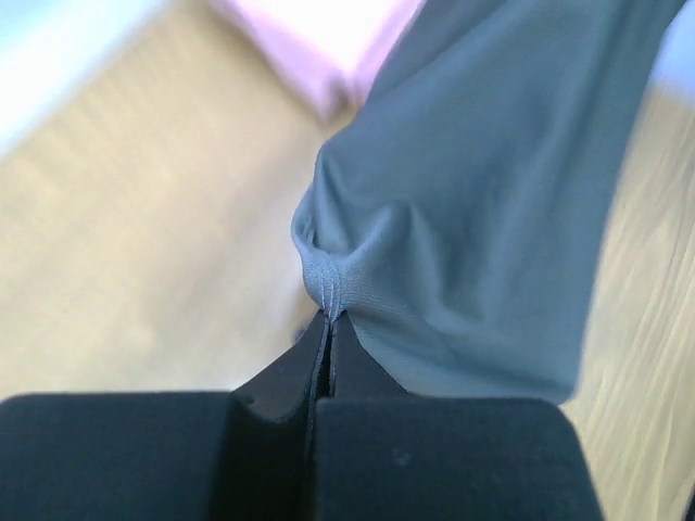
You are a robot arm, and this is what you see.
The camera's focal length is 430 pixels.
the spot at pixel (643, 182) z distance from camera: 17.9 in
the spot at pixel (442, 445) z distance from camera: 1.2 in
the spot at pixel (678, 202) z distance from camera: 17.8 in
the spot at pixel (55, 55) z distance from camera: 16.9 in
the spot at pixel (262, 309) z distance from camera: 14.9 in
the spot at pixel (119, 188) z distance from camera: 15.7 in
